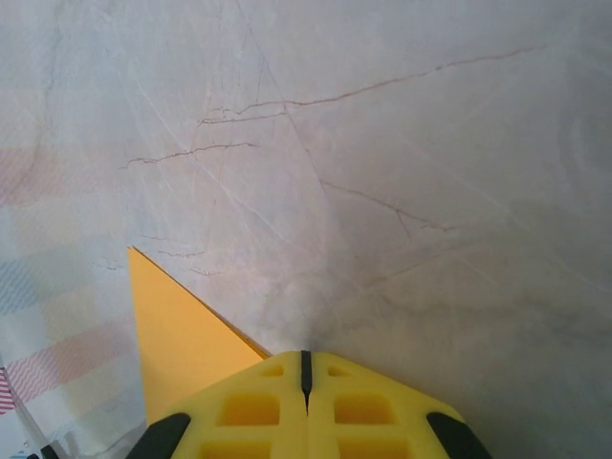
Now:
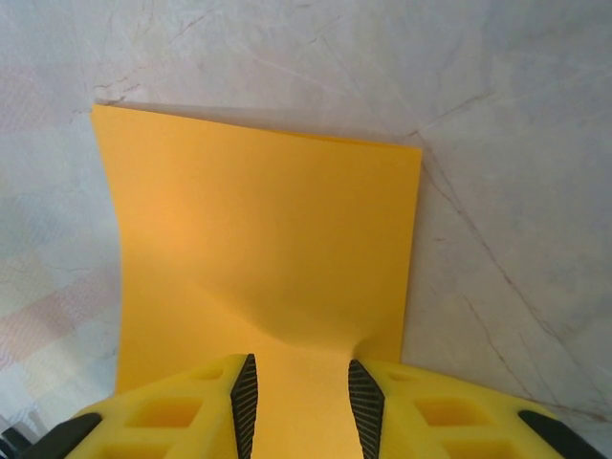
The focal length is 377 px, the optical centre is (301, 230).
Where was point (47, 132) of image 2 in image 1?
[79, 266]
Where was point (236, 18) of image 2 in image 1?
[159, 260]
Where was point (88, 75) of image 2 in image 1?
[99, 250]
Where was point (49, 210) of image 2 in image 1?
[79, 307]
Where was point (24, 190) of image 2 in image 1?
[66, 290]
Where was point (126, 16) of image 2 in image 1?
[116, 234]
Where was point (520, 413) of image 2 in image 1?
on the gripper
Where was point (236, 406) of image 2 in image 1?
on the gripper
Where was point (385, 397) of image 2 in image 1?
on the gripper
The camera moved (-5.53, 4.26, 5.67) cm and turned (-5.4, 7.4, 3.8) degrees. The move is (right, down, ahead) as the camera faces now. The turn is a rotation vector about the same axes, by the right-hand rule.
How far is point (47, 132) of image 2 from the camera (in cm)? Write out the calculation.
In image 1: (79, 266)
Lens distortion: small
Corrected for the turn = (79, 266) rotated by (5.4, -7.4, -3.8) degrees = (12, 250)
Parallax in y = 250 - 132 = 118 px
Pixels from centre = 250 - 230 = 20 px
Depth = (focal length * move down - pixels from centre * move ahead) / parallax = (377 * 4.26 - 20 * 5.67) / 118 = (1606.02 - 113.4) / 118 = 1492.62 / 118 = 12.6 cm
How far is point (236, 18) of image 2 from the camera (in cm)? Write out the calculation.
In image 1: (159, 260)
Lens distortion: small
Corrected for the turn = (159, 260) rotated by (5.4, -7.4, -3.8) degrees = (102, 237)
Parallax in y = 237 - 18 = 219 px
Pixels from centre = 237 - 230 = 7 px
Depth = (focal length * move down - pixels from centre * move ahead) / parallax = (377 * 4.26 - 7 * 5.67) / 219 = (1606.02 - 39.69) / 219 = 1566.33 / 219 = 7.2 cm
